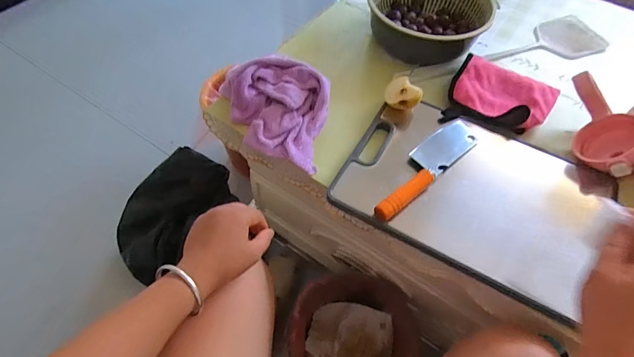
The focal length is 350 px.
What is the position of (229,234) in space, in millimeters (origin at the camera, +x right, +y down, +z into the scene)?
(-101, 65, 406)

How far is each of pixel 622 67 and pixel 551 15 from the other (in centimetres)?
17.8

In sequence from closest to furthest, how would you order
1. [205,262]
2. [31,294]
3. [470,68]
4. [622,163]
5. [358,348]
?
1. [205,262]
2. [622,163]
3. [470,68]
4. [358,348]
5. [31,294]

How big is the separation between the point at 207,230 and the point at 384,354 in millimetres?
460

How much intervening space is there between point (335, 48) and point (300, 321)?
507mm

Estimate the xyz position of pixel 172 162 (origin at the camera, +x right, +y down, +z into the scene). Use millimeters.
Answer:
(-339, -38, 833)

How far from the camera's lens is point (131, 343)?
32.4 centimetres

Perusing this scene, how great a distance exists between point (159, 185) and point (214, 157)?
7.14 inches

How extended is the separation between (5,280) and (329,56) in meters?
0.794

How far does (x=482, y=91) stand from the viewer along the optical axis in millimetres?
581

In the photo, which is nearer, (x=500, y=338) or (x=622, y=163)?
(x=500, y=338)

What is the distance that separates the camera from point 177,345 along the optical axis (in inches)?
14.90

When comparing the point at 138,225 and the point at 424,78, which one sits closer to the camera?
the point at 424,78

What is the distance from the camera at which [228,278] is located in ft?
1.318

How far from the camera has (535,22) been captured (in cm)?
74.0

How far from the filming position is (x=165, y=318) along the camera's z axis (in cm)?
35.3

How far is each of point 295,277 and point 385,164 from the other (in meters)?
0.456

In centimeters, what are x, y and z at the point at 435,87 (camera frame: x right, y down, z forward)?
(20.2, -15.5, 60.3)

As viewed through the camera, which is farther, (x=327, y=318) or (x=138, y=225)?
(x=138, y=225)

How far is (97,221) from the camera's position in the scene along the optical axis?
1119 mm

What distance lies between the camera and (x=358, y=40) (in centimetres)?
69.3

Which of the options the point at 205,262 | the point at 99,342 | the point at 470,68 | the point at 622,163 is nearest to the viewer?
the point at 99,342

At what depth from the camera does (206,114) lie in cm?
59.7
